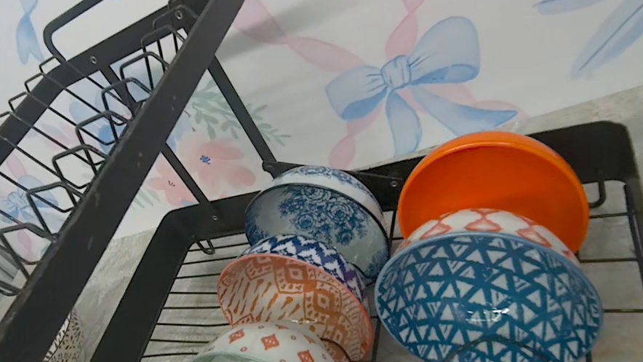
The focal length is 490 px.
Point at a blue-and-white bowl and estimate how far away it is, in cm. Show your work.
Pixel: (315, 213)
Edges: (258, 194), (387, 238)
Span in the image = √((387 − 258)² + (238 − 194)²) = 136 px
Actual span ≈ 10.4 cm
Depth = focal length × actual span ÷ span in the image = 490 × 10.4 ÷ 136 = 37.5 cm
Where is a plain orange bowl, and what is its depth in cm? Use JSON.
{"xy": [488, 181], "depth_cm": 32.6}
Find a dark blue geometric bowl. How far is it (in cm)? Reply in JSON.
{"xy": [488, 304], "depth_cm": 32.7}
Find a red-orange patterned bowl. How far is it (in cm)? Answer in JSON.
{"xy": [292, 297], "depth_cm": 33.1}
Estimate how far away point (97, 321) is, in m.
0.608
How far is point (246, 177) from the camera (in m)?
0.602
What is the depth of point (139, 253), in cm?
65.8
